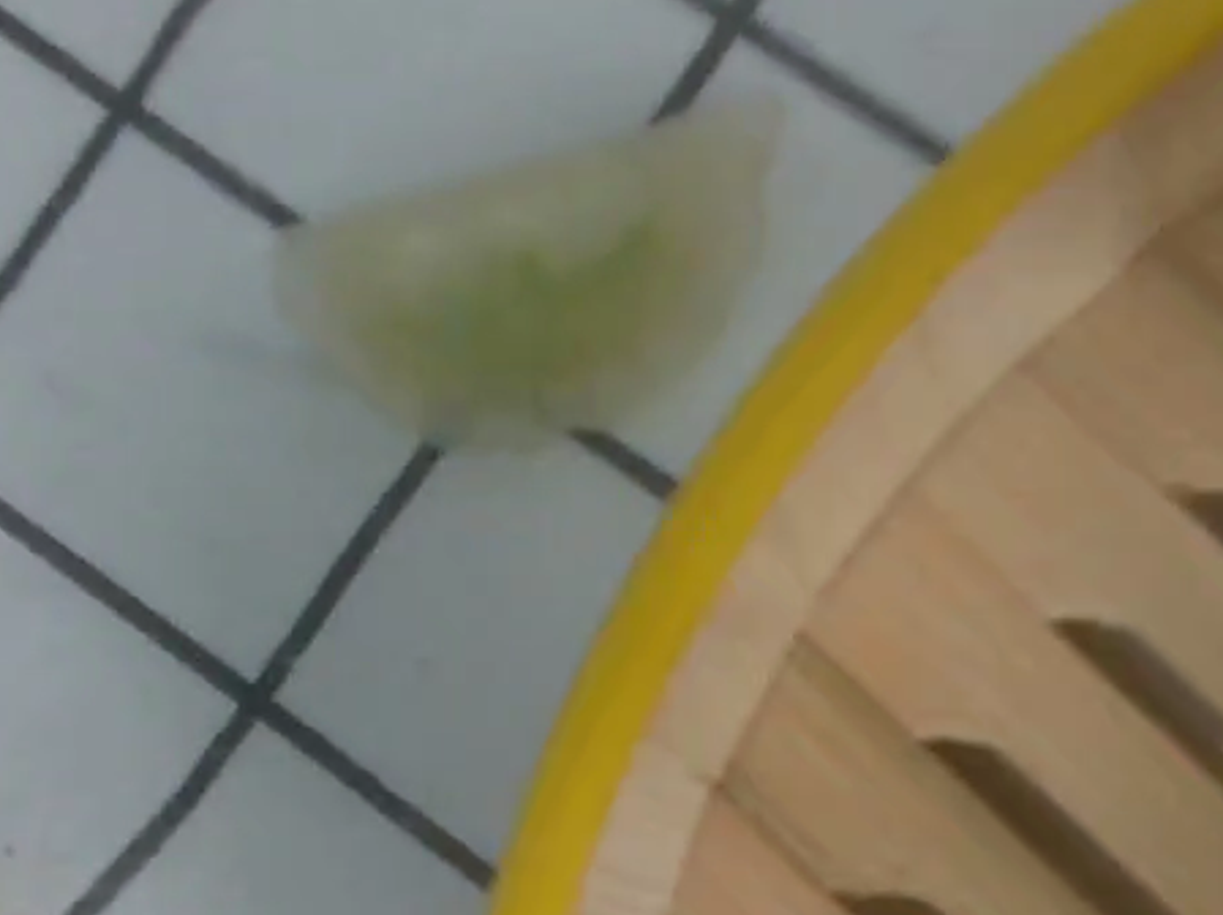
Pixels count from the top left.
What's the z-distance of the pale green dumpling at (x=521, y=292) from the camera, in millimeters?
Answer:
Somewhere near 227 millimeters.
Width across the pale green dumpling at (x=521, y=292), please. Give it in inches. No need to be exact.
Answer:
1 inch
